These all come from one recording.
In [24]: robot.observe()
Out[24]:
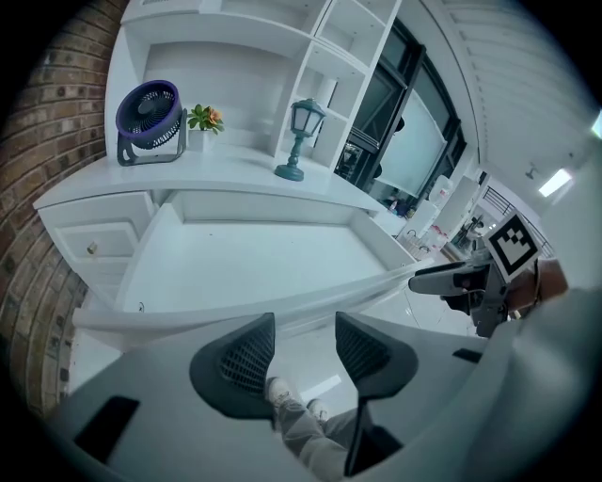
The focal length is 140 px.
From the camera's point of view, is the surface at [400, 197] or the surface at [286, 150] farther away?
the surface at [400, 197]
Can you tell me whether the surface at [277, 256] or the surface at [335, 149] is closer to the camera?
the surface at [277, 256]
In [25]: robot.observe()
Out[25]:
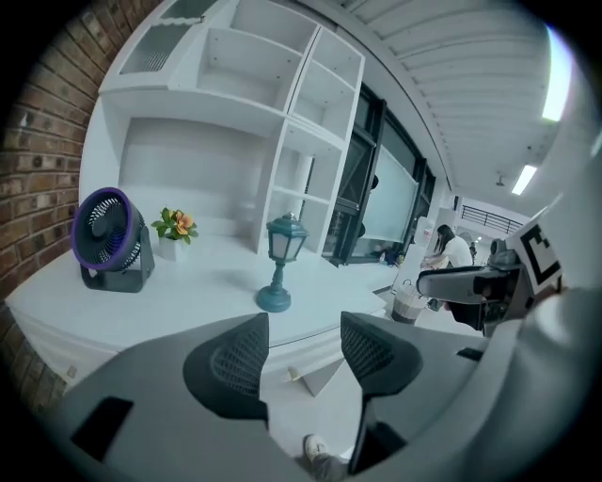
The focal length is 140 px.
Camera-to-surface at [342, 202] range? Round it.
141 centimeters
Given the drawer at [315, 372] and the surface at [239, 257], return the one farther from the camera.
the surface at [239, 257]
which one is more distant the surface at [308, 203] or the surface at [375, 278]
the surface at [375, 278]
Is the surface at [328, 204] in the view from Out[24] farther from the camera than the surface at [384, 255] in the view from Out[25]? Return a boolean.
false
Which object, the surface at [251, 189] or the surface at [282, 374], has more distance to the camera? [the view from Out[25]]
the surface at [251, 189]
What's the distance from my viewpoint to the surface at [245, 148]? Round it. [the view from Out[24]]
55 centimeters
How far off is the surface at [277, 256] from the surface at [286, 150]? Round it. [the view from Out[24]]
67 centimeters
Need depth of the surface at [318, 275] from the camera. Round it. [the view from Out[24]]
30 centimeters
